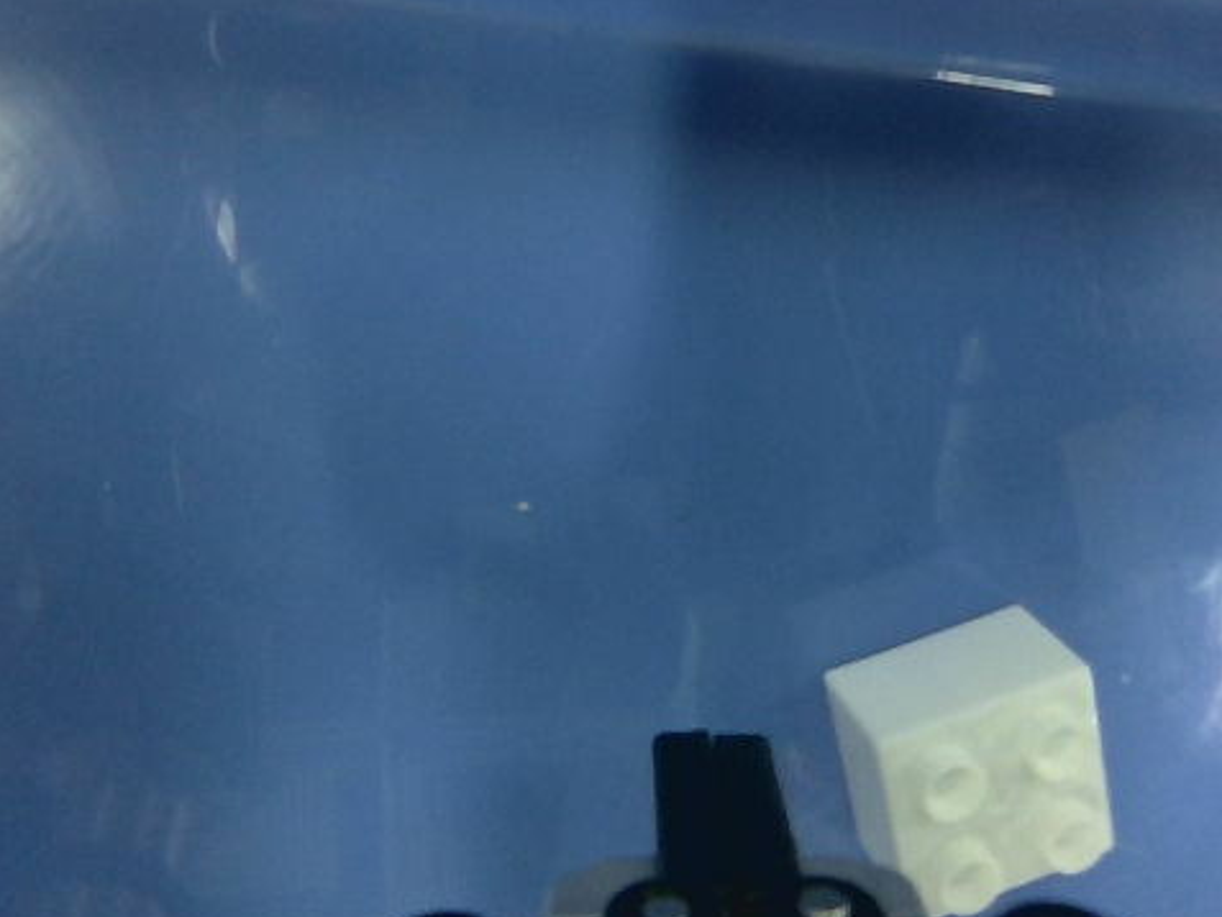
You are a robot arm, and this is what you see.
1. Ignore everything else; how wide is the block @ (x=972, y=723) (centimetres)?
Roughly 3.6 centimetres
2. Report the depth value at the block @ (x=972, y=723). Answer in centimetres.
Roughly 16.1 centimetres
